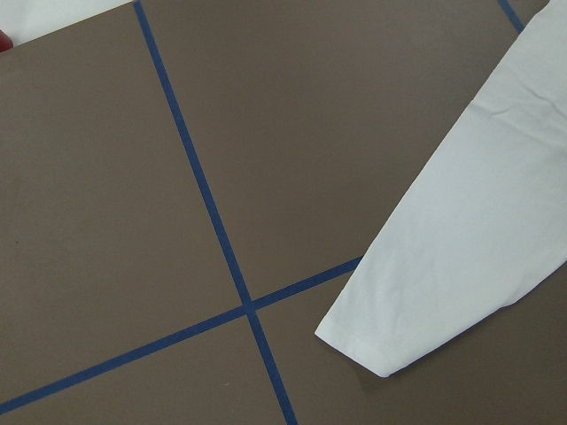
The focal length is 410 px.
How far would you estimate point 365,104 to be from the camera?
46.2 cm

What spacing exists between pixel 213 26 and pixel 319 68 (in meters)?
0.14

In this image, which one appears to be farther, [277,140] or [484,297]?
[277,140]

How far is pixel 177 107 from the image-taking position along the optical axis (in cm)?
47.4

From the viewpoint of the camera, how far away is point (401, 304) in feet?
1.34

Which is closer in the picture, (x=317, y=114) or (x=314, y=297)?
(x=314, y=297)

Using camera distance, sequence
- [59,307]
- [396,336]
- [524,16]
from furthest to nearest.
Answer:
[524,16] → [59,307] → [396,336]

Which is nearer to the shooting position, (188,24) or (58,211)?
(58,211)

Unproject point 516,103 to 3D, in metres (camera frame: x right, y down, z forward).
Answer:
(0.254, -0.122, 0.449)

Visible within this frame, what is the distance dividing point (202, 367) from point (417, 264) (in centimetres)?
23.8

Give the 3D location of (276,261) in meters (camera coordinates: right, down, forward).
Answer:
(-0.007, 0.048, 0.427)

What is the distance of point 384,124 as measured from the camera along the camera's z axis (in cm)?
45.5

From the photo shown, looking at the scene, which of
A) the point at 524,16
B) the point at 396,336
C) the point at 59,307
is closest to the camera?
the point at 396,336

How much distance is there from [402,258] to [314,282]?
93 mm

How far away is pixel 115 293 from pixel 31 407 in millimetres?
135

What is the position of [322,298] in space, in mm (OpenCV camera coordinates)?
(39, 85, 416)

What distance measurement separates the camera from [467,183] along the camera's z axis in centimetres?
43.3

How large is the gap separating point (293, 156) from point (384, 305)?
183 millimetres

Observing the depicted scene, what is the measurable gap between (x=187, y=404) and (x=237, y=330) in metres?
0.08

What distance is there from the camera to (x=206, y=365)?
1.336ft

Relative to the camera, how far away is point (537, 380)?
38.7 cm

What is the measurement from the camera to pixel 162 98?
0.48 meters

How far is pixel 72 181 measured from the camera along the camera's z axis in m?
0.46
